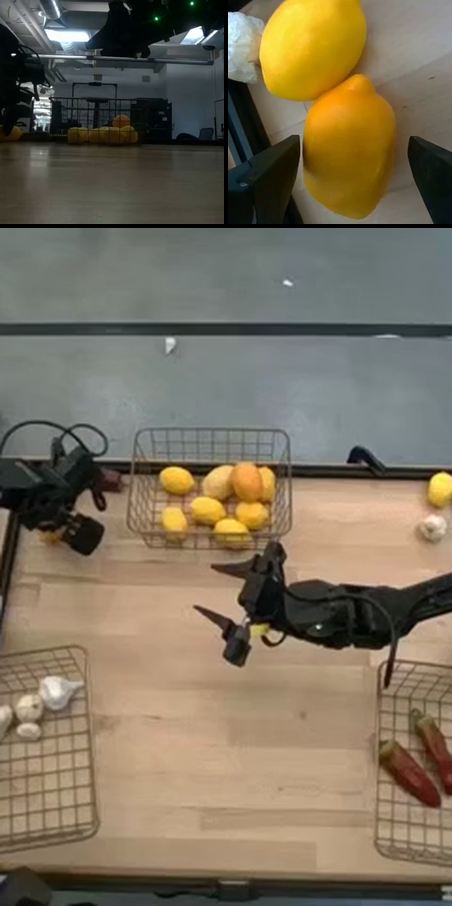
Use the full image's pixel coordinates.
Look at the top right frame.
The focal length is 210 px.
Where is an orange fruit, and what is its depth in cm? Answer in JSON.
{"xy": [349, 146], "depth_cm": 9.4}
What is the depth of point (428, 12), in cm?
11.5
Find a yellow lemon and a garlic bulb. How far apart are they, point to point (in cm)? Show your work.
Yellow lemon: at (313, 43), depth ≈ 9.5 cm
Garlic bulb: at (233, 46), depth ≈ 11.4 cm
Offset across the image ≈ 4.6 cm
Depth offset = 11.4 - 9.5 = 1.9 cm
Distance = sqrt(offset across the image^2 + depth offset^2) = sqrt(4.6^2 + 1.9^2) = 5.0 cm
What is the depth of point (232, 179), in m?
0.06
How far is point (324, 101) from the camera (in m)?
0.10
